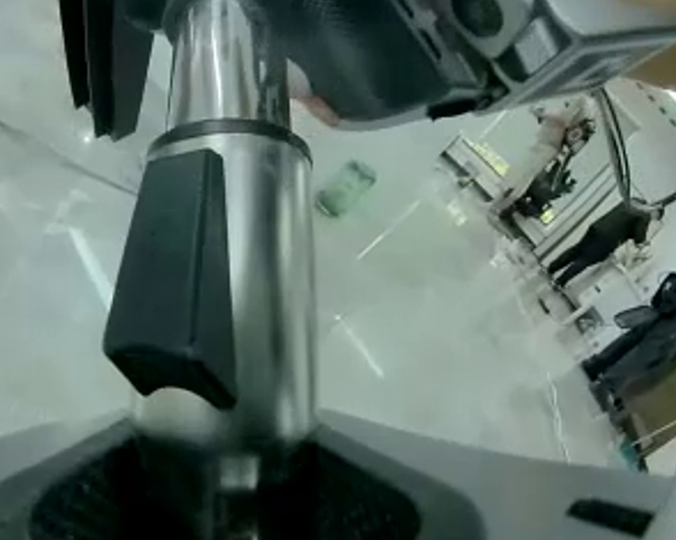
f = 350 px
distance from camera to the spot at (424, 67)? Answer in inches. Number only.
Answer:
4.7
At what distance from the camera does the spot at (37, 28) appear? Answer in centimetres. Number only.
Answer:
56.8
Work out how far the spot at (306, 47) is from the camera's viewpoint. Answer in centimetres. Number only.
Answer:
11.2
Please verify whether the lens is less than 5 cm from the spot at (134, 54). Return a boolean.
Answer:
False
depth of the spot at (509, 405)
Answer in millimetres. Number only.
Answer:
995
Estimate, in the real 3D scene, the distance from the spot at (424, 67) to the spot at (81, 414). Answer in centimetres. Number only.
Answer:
36.5
